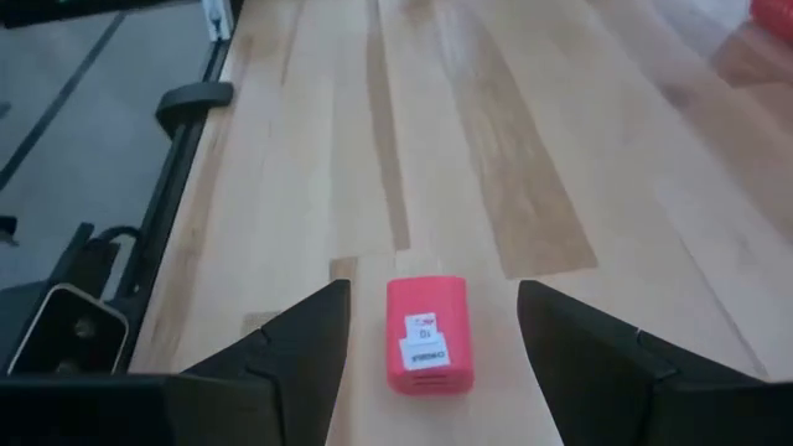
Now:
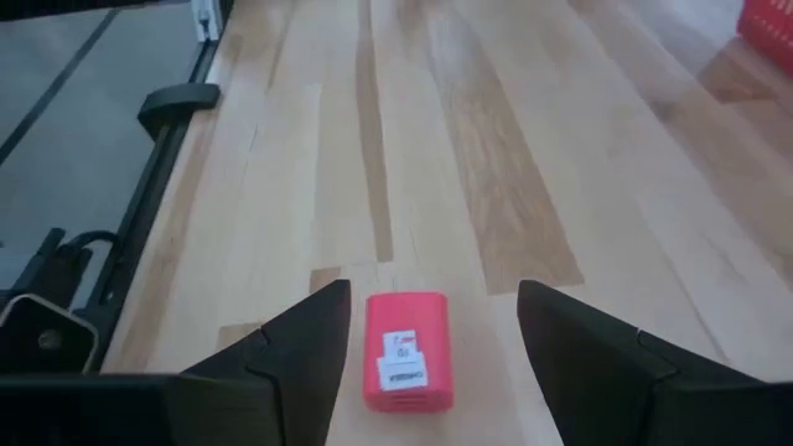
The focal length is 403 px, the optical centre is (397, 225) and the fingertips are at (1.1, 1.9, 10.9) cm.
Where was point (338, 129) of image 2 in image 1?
[352, 122]
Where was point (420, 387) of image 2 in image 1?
[443, 366]
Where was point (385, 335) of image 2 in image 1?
[407, 317]
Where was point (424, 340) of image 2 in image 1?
[444, 322]
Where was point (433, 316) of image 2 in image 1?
[451, 299]
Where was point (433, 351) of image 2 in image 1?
[453, 332]
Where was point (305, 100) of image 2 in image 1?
[318, 96]
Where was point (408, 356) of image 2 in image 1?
[429, 337]
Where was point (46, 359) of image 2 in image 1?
[82, 348]
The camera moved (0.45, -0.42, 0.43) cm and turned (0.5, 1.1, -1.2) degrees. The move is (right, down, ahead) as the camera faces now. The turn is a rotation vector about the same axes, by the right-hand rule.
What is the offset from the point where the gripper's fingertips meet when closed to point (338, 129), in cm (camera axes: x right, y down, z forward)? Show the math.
Match in image 1: (352, 122)
Lens distortion: small
With the camera's turn undone = (352, 122) rotated by (-0.5, -1.1, 1.2) degrees = (346, 125)
Parallax in x = 346 − 338 = 8 px, too small to triangulate
Depth by eye ≈ 27.8 cm
Right of the camera = (x − centre x) × depth ÷ focal length = (338 − 397) × 27.8 ÷ 403 = -4.1 cm
Down from the camera = (y − centre y) × depth ÷ focal length = (129 − 225) × 27.8 ÷ 403 = -6.6 cm
Offset = (right, down, depth) − fingertips = (-4.1, -6.6, 27.8) − (1.1, 1.9, 10.9) = (-5.2, -8.5, 16.9) cm
Is that point where the fingertips would close? no
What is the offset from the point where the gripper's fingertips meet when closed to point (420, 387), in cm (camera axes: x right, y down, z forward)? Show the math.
Match in image 1: (443, 366)
Lens distortion: small
With the camera's turn undone = (443, 366) rotated by (-0.5, -1.1, 1.2) degrees = (432, 371)
Parallax in y = 371 − 387 = -16 px
Pixels from centre = 371 − 225 = 146 px
Depth = (focal length × move down − pixels from centre × move ahead) ÷ parallax = (403 × (-0.42) − 146 × 0.43) ÷ (-16) = (-169.26 − 62.78) ÷ (-16) = -232.04 ÷ (-16) = 14.5 cm
Right of the camera = (x − centre x) × depth ÷ focal length = (420 − 397) × 14.5 ÷ 403 = 0.8 cm
Down from the camera = (y − centre y) × depth ÷ focal length = (387 − 225) × 14.5 ÷ 403 = 5.8 cm
Offset = (right, down, depth) − fingertips = (0.8, 5.8, 14.5) − (1.1, 1.9, 10.9) = (-0.3, 3.9, 3.6) cm
Is that point where the fingertips would close? no
